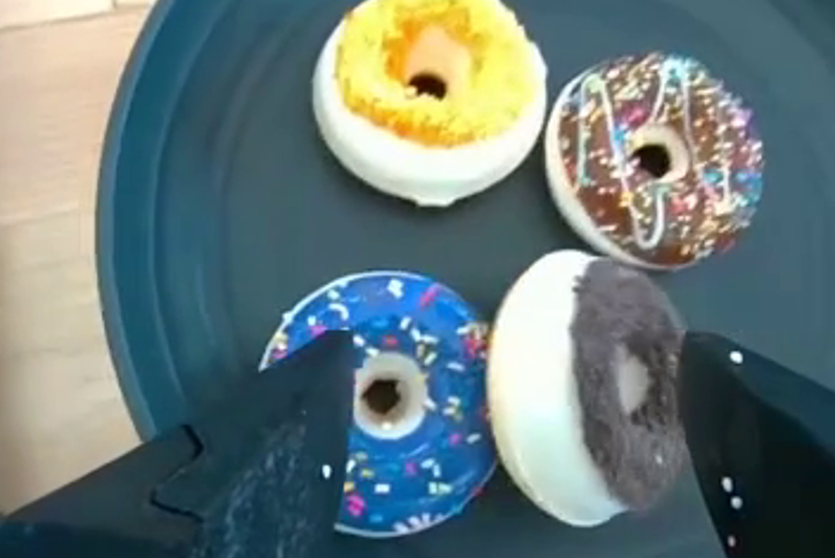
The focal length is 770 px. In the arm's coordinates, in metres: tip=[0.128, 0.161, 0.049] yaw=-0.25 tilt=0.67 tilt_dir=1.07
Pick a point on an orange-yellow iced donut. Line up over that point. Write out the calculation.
Orange-yellow iced donut: pixel (430, 70)
Spot straight below the gripper: (457, 386)
Error right in the picture: about -0.003 m
Error up in the picture: about 0.066 m
Picture right, in the arm's axes = (cos(yaw), sin(yaw)) = (cos(-0.25), sin(-0.25)) = (0.969, -0.247)
Picture up, in the arm's axes = (-sin(yaw), cos(yaw)) = (0.247, 0.969)
Move = error right * picture right + error up * picture up = -0.003 * (0.969, -0.247) + 0.066 * (0.247, 0.969) = (0.013, 0.065) m
Goal = tip + move = (0.128, 0.161) + (0.013, 0.065) = (0.141, 0.226) m
Length of the move = sqrt(0.013^2 + 0.065^2) = 0.066 m
Already lined up (within 0.02 m)? 0.066 >= 0.02, so no
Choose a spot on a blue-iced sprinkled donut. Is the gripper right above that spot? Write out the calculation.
Blue-iced sprinkled donut: pixel (383, 390)
Spot straight below the gripper: (457, 386)
Error right in the picture: about -0.012 m
Error up in the picture: about -0.001 m
Picture right, in the arm's axes = (cos(yaw), sin(yaw)) = (cos(-0.25), sin(-0.25)) = (0.969, -0.247)
Picture up, in the arm's axes = (-sin(yaw), cos(yaw)) = (0.247, 0.969)
Move = error right * picture right + error up * picture up = -0.012 * (0.969, -0.247) + (-0.001) * (0.247, 0.969) = (-0.012, 0.002) m
Goal = tip + move = (0.128, 0.161) + (-0.012, 0.002) = (0.116, 0.163) m
Length of the move = sqrt((-0.012)^2 + 0.002^2) = 0.012 m
Lined up (within 0.02 m)? 0.012 < 0.02, so yes
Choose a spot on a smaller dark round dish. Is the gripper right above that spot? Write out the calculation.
Smaller dark round dish: pixel (231, 155)
Spot straight below the gripper: (457, 386)
Error right in the picture: about -0.043 m
Error up in the picture: about 0.047 m
Picture right, in the arm's axes = (cos(yaw), sin(yaw)) = (cos(-0.25), sin(-0.25)) = (0.969, -0.247)
Picture up, in the arm's axes = (-sin(yaw), cos(yaw)) = (0.247, 0.969)
Move = error right * picture right + error up * picture up = -0.043 * (0.969, -0.247) + 0.047 * (0.247, 0.969) = (-0.030, 0.056) m
Goal = tip + move = (0.128, 0.161) + (-0.030, 0.056) = (0.098, 0.217) m
Length of the move = sqrt((-0.030)^2 + 0.056^2) = 0.064 m
Lined up (within 0.02 m)? 0.064 >= 0.02, so no
